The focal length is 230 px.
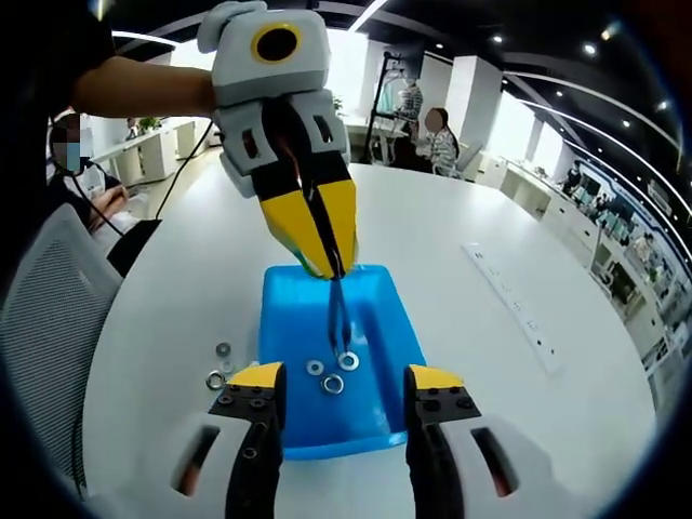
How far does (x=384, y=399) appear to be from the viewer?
0.570 feet

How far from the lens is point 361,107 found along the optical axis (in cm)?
324.8

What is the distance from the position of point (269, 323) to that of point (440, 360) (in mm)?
176

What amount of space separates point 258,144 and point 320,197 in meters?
0.05

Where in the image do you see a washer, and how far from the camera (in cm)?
(348, 359), 20.1 cm

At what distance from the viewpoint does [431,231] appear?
418 millimetres

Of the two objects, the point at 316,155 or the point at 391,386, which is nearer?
the point at 316,155

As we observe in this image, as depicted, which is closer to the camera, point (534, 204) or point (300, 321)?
point (300, 321)

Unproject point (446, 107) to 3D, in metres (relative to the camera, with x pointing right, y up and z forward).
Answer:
(1.811, 2.881, 3.187)

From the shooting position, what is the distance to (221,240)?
31.1cm

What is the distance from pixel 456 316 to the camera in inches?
10.31

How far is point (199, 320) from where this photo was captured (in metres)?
0.20

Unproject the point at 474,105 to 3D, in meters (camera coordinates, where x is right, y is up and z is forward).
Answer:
(2.168, 2.720, 2.756)

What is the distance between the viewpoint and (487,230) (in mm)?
472

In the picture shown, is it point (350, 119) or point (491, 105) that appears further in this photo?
point (491, 105)

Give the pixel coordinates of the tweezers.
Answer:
(333, 311)

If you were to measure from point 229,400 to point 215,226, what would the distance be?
34.2 centimetres

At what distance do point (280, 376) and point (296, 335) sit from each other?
12.2 cm

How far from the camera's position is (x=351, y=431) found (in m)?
0.15
